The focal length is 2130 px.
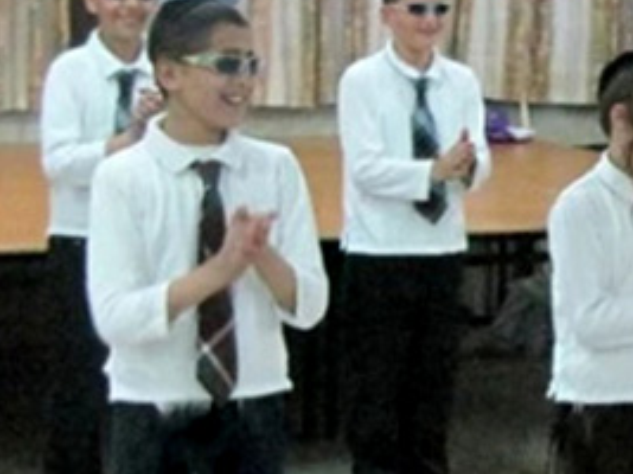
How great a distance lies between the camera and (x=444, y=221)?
5.41 meters

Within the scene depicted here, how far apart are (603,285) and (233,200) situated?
707 millimetres

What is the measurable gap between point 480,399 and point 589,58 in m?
1.84

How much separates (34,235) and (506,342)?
7.41 feet

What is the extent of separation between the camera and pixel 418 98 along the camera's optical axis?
5455mm

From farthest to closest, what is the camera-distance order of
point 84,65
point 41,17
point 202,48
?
point 41,17
point 84,65
point 202,48

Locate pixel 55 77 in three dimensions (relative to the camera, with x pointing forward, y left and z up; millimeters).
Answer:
(5117, 617, 379)

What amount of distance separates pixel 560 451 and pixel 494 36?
4.93 m

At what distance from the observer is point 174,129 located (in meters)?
3.49

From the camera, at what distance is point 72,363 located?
516cm

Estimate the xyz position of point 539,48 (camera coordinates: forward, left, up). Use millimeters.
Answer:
(8629, -904, 766)

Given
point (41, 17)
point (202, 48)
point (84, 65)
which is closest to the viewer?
point (202, 48)

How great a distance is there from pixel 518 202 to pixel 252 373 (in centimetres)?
338

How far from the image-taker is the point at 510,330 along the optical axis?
23.4ft

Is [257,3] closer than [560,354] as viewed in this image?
No

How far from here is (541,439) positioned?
6886mm

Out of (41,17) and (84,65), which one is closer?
(84,65)

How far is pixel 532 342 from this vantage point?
23.6 feet

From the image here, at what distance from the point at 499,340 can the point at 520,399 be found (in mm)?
224

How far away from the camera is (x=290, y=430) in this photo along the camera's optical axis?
6943 mm

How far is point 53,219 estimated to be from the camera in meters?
5.20

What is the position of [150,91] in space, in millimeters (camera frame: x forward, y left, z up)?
(4833, 372, 328)
